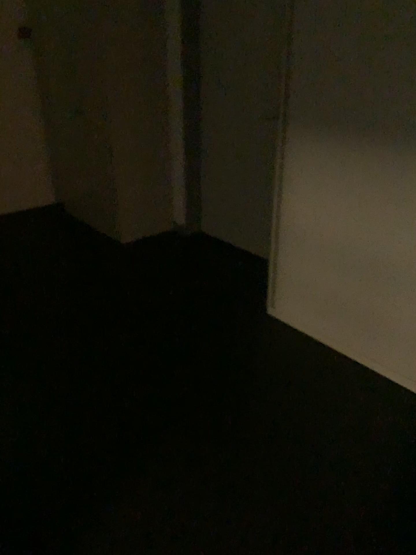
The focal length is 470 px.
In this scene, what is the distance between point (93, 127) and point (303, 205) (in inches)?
77.1

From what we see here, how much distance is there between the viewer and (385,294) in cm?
208

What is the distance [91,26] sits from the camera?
10.3ft

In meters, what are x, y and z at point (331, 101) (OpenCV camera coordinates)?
(0.53, -0.73, 2.01)

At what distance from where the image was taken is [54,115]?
4027 mm

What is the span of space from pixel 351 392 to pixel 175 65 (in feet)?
8.38

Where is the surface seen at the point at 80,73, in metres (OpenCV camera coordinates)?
(-0.93, -1.45, 3.42)

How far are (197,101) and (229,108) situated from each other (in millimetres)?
330

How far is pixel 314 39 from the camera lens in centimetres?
200

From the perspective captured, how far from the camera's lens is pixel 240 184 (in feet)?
11.2

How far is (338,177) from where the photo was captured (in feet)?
6.87

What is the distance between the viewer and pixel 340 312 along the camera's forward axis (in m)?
2.31

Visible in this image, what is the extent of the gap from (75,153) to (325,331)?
2.58 meters

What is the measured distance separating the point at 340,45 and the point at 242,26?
126 cm

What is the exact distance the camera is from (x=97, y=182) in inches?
147

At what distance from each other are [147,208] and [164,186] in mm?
226

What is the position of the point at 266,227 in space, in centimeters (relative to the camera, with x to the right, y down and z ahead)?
(43, -31, 334)

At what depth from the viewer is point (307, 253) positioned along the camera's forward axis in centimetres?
238
